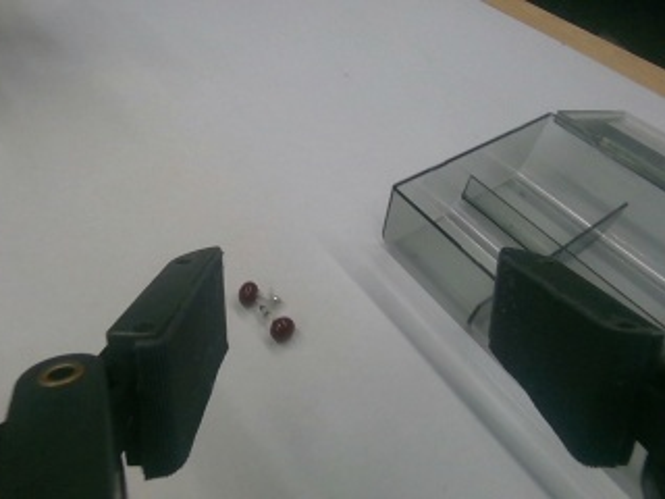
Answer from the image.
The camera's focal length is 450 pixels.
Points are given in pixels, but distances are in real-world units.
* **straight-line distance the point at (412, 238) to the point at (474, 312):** 1.7 in.
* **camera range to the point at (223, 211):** 9.6 in.
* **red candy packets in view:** No.
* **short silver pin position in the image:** (267, 312)
